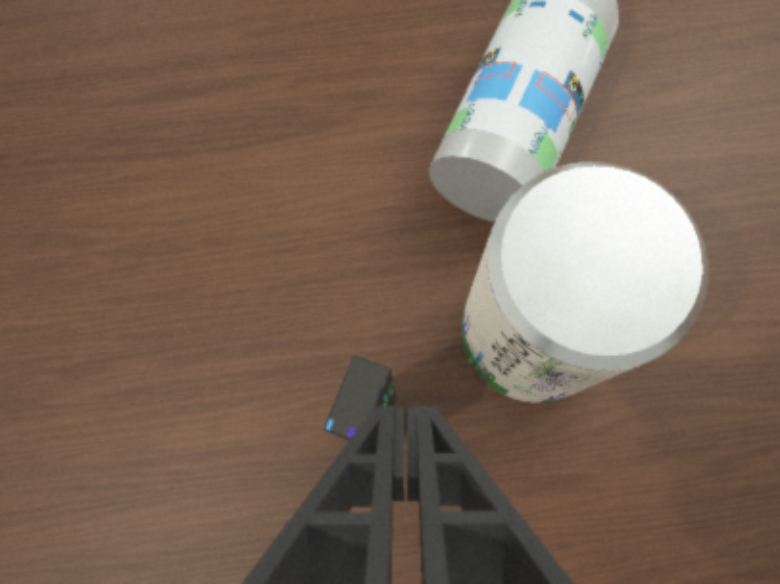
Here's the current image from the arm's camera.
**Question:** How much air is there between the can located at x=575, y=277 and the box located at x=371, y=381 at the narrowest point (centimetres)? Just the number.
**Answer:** 4.1

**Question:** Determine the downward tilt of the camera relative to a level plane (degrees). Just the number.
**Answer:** 73

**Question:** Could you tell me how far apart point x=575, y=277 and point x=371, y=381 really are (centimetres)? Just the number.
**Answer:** 7.7

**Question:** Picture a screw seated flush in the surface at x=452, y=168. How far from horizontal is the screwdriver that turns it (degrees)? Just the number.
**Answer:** 0

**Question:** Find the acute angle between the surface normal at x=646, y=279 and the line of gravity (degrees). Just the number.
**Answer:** 0

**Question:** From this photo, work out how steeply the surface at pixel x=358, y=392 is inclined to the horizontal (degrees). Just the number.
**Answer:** 0

